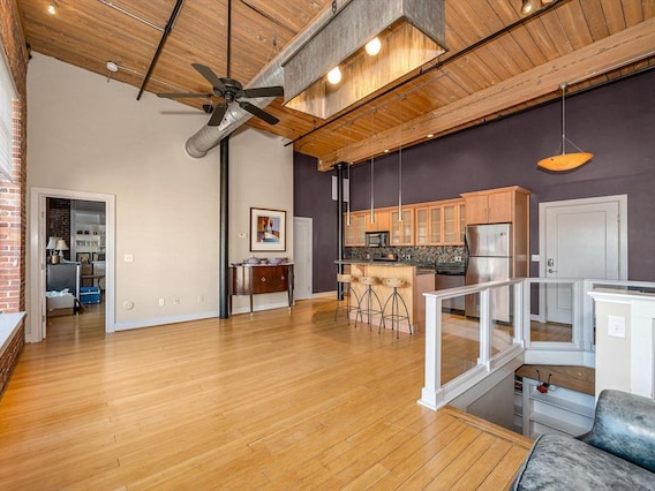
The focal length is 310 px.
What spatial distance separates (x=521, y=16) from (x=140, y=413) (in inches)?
207

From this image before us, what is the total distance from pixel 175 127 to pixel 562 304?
724 centimetres

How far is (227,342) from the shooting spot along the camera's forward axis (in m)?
4.26

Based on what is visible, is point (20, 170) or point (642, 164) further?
point (642, 164)

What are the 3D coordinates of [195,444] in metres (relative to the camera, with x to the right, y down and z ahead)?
(-0.90, 1.35, 2.07)

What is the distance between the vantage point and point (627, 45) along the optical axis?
141 inches

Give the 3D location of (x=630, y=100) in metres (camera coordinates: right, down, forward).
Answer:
(4.33, -2.08, 4.56)

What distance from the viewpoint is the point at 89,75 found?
4561 millimetres

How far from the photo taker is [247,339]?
443 centimetres

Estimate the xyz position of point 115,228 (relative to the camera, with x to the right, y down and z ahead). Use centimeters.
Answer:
(-336, -26, 481)

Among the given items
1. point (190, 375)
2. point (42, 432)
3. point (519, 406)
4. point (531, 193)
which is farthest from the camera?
point (531, 193)

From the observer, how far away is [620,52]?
3.62 metres

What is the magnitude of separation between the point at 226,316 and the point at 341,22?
4.87 m

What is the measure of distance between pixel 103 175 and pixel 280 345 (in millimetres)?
3774

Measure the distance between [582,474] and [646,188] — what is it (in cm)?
497

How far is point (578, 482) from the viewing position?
3.98 ft

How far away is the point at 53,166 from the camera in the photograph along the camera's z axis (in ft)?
14.1

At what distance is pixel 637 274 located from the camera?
4.53 m

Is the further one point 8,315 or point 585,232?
point 585,232

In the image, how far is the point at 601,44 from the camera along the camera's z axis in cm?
372

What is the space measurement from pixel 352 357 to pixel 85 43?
5207 millimetres

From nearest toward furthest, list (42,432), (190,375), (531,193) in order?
(42,432), (190,375), (531,193)

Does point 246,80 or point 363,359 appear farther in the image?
point 246,80
